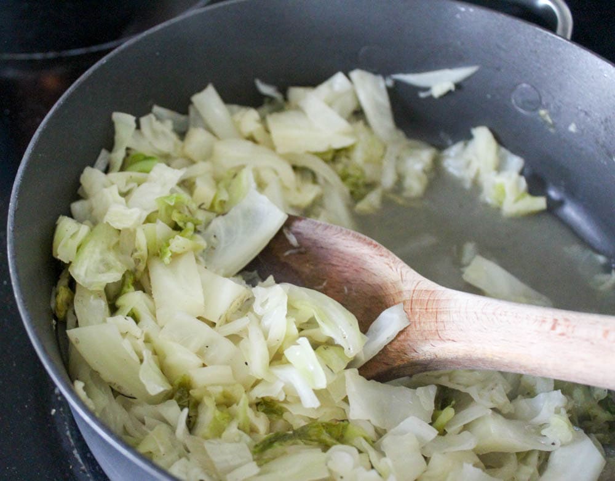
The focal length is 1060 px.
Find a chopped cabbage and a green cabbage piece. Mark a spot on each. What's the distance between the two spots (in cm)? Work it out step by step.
Chopped cabbage: at (500, 283), depth ~ 48.5 cm
Green cabbage piece: at (98, 259), depth ~ 41.9 cm
Offset across the image ~ 17.1 cm
Depth offset = 48.5 - 41.9 = 6.6 cm
Total distance = sqrt(offset across the image**2 + depth offset**2) = sqrt(17.1**2 + 6.6**2) = 18.3 cm
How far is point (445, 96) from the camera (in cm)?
52.5
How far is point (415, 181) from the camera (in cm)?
52.1
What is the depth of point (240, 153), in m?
0.491
